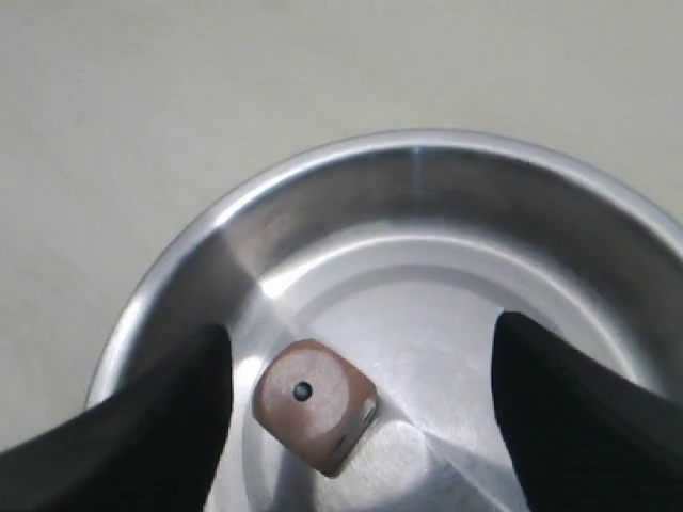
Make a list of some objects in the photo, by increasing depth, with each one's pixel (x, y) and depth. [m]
brown die: [318, 404], 0.148 m
silver metal bowl: [401, 252], 0.200 m

